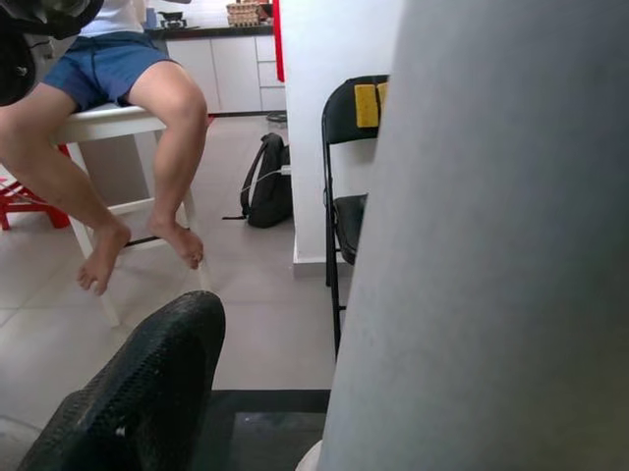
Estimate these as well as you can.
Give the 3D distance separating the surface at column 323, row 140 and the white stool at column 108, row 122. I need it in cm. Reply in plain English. My estimate is 50.8 cm.
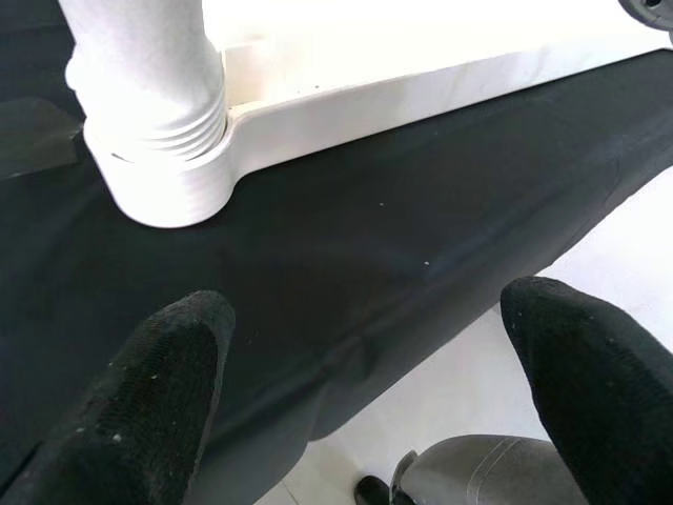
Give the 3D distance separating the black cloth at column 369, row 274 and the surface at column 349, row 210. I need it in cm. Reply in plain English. My estimate is 3.9 cm.
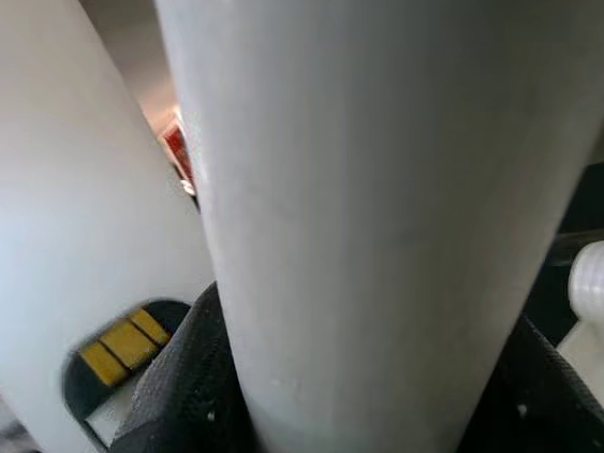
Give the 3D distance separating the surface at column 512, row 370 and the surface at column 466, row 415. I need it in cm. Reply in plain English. My estimate is 0.9 cm.
